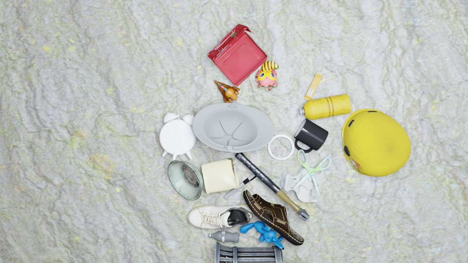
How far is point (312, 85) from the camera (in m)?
1.16
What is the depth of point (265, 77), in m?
1.14
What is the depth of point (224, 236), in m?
1.20
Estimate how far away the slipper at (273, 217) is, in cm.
116.4
